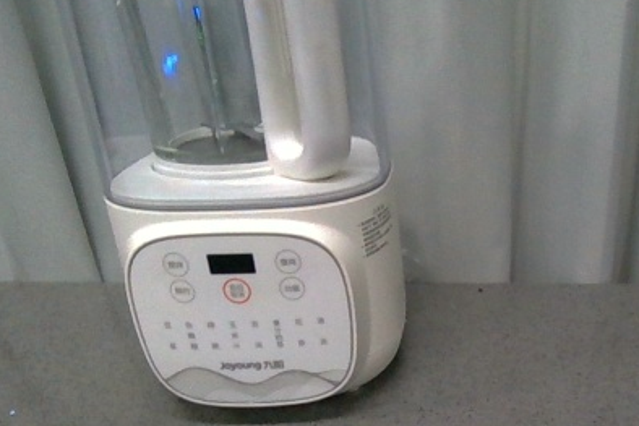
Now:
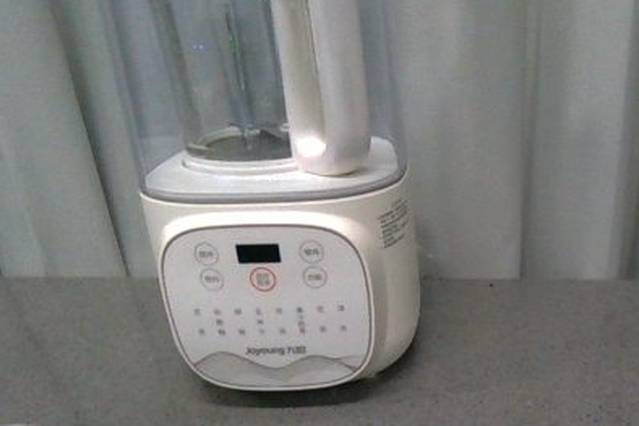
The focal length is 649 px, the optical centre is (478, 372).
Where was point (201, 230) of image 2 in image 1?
[170, 239]
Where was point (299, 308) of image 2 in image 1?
[275, 321]
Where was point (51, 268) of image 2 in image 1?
[20, 272]
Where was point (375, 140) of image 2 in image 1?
[356, 140]
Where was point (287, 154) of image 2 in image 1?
[263, 157]
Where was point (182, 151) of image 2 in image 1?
[150, 153]
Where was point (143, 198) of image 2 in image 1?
[108, 205]
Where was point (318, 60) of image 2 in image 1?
[293, 58]
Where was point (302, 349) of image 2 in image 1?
[280, 363]
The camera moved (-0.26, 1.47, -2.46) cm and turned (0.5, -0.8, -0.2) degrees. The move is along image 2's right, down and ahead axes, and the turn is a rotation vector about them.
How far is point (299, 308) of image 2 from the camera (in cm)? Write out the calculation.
Match in image 1: (275, 321)
Lens distortion: small
Corrected for the turn = (275, 321) rotated by (-0.5, 0.8, 0.2) degrees = (285, 326)
Parallax in y = 326 − 308 = 18 px
Pixels from centre = 326 − 372 = -46 px
Depth = (focal length × move down − pixels from centre × move ahead) / parallax = (649 × 1.47 − (-46) × (-2.46)) / 18 = (954.03 − 113.16) / 18 = 840.87 / 18 = 46.7 cm
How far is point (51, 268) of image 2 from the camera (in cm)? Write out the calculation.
Match in image 1: (20, 272)
Lens distortion: small
Corrected for the turn = (20, 272) rotated by (-0.5, 0.8, 0.2) degrees = (34, 277)
Parallax in x = 34 − 51 = -17 px
Pixels from centre = 34 − 478 = -444 px
Depth = (focal length × move right − pixels from centre × move ahead) / parallax = (649 × (-0.26) − (-444) × (-2.46)) / (-17) = (-168.74 − 1092.24) / (-17) = -1260.98 / (-17) = 74.2 cm
